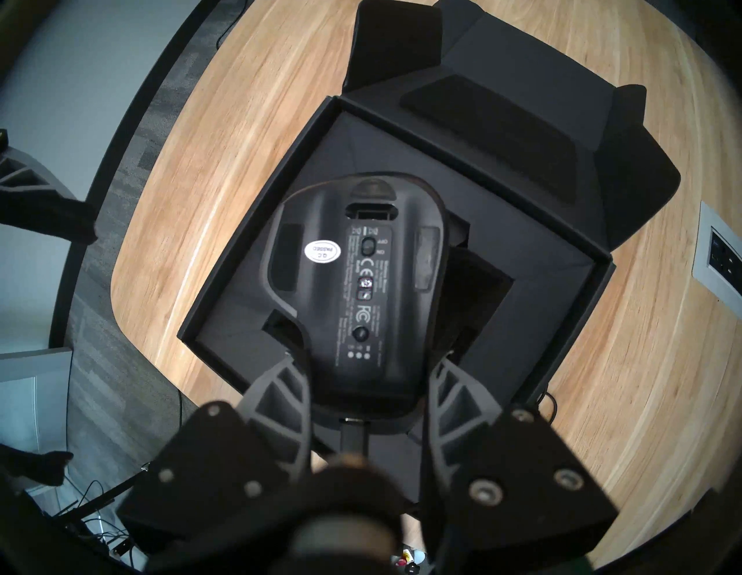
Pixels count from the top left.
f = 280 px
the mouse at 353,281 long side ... 3.8 in
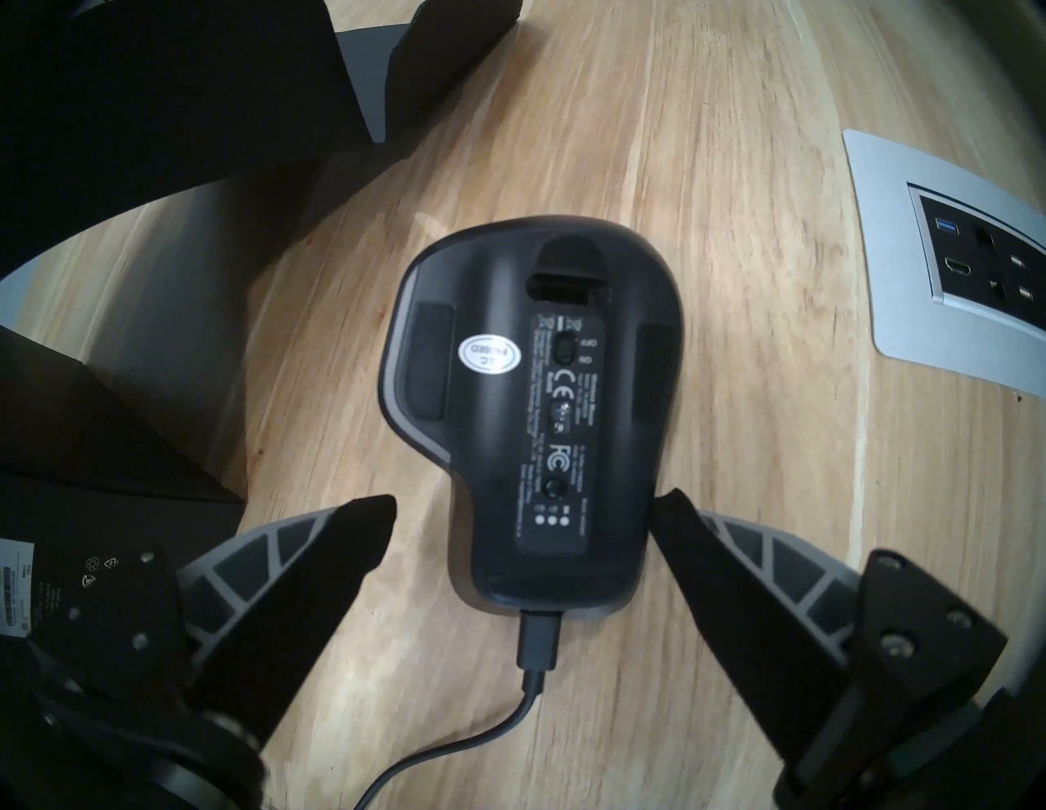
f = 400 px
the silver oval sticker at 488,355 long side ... 0.7 in
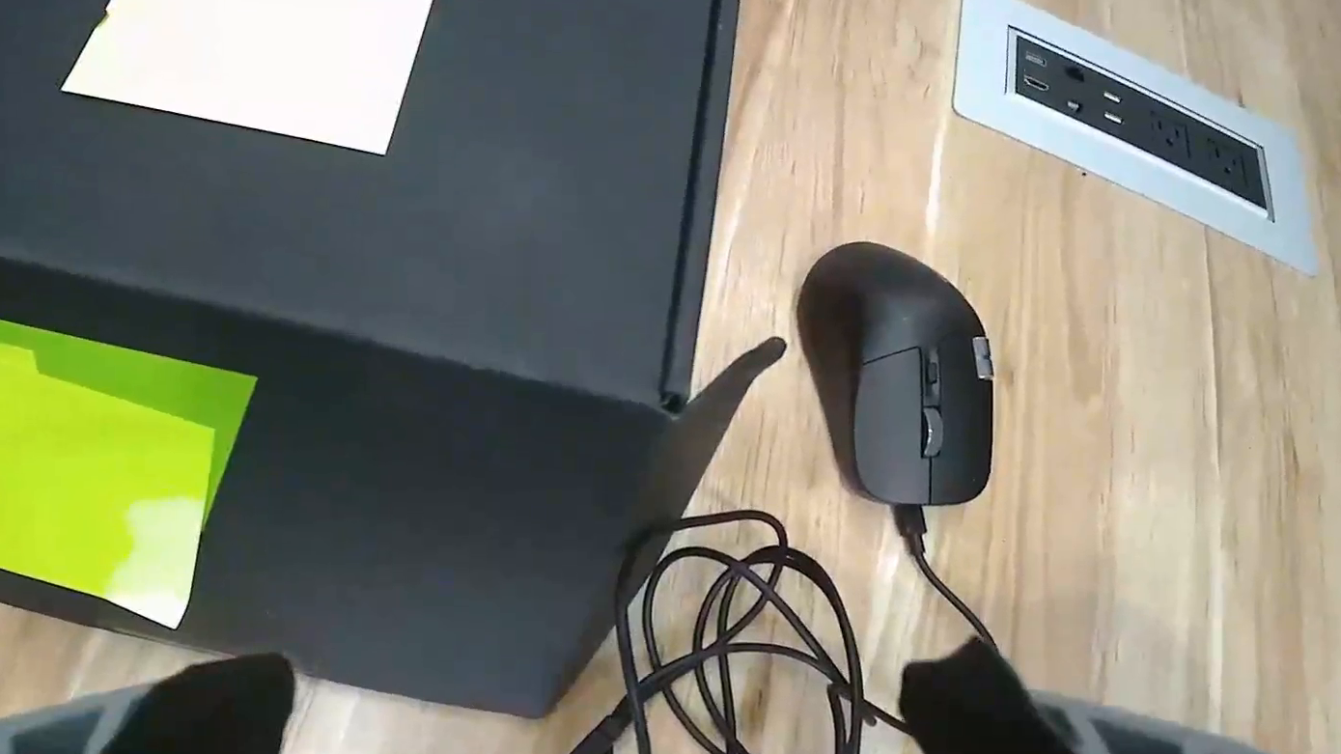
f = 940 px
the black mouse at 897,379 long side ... 4.5 in
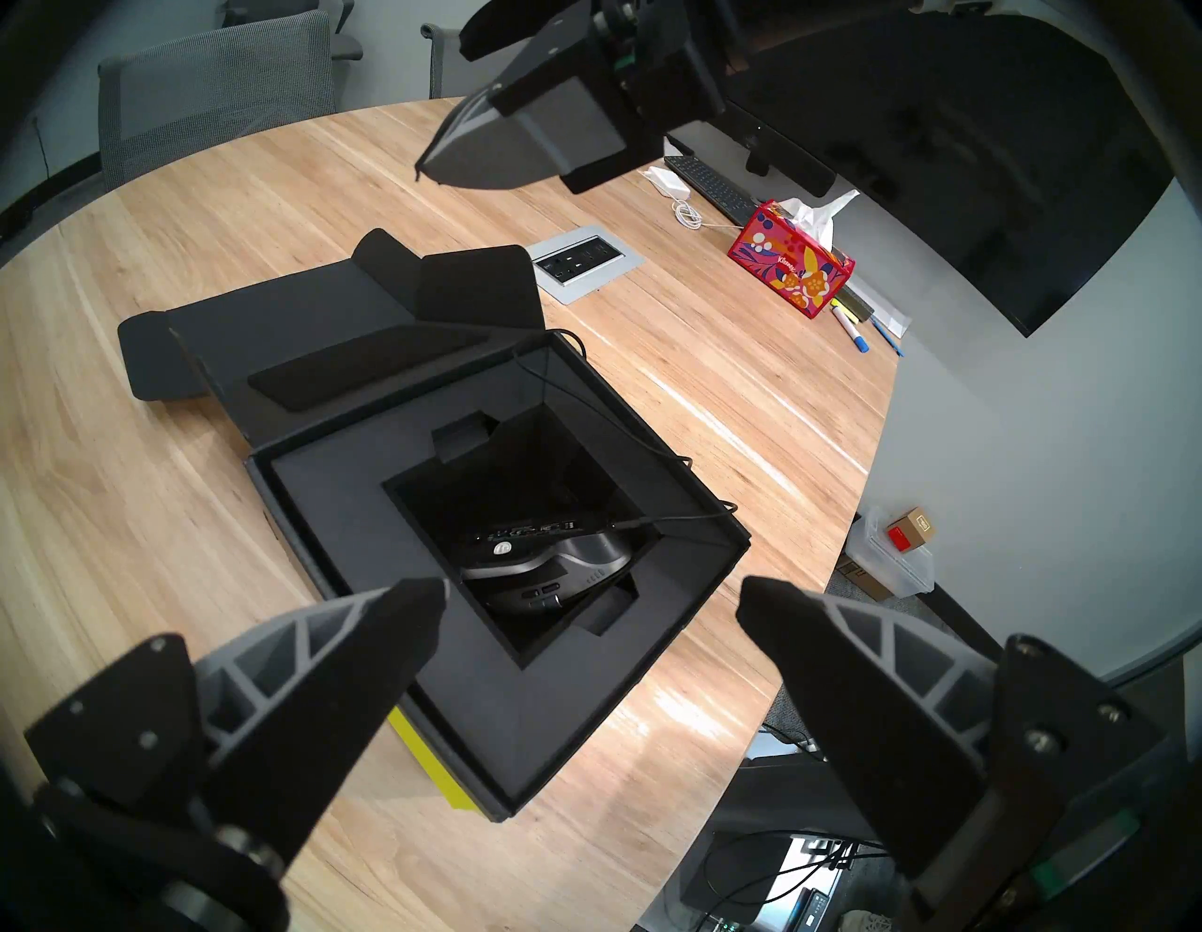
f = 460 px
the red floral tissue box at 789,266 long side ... 9.0 in
